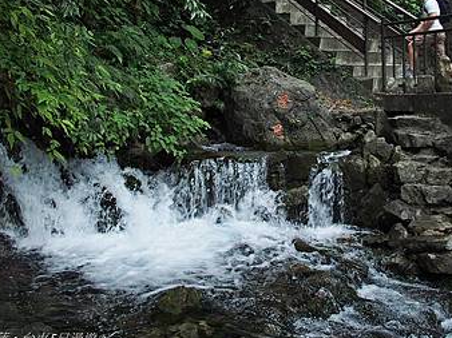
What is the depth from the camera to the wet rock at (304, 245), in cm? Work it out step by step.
Edges: (293, 239), (316, 251)
True size across the view: about 31.2 cm
Apparent size = sqrt((316 - 293)^2 + (251 - 239)^2) = 26 px
Focal length: about 550 px
Distance = focal length * true size / apparent size = 550 * 31.2 / 26 = 660.0 cm
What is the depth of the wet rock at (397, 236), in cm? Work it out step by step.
Edges: (397, 223), (397, 247)
True size across the view: about 28.7 cm
Apparent size = 247 - 223 = 24 px
Distance = focal length * true size / apparent size = 550 * 28.7 / 24 = 657.7 cm
